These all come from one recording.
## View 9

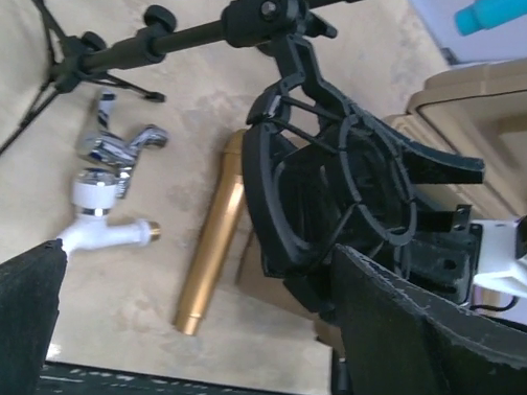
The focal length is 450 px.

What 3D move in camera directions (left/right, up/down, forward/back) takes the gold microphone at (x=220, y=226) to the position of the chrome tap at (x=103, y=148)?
Left 0.102 metres / up 0.078 metres / back 0.099 metres
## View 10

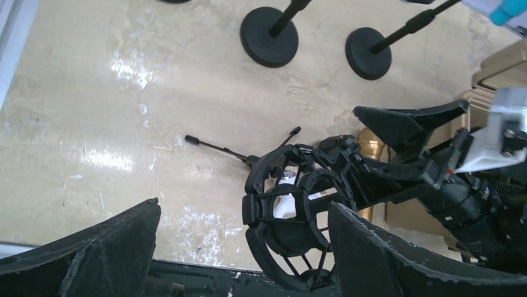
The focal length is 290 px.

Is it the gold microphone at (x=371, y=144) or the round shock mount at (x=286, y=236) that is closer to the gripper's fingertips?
The round shock mount
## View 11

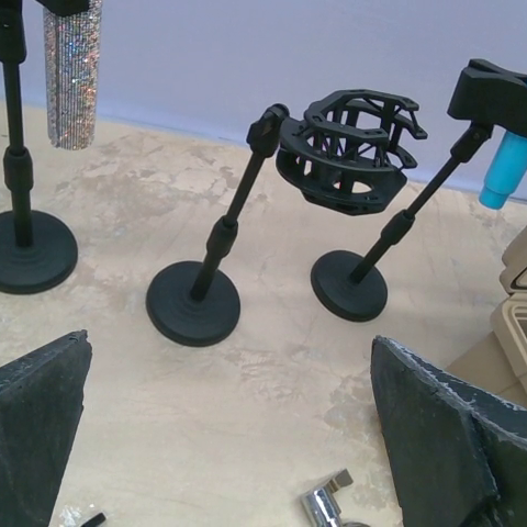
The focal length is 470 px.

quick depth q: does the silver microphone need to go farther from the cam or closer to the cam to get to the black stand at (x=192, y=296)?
Farther
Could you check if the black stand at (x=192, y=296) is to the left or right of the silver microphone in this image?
Right
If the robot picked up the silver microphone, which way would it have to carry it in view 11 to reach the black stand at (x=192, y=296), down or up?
Down
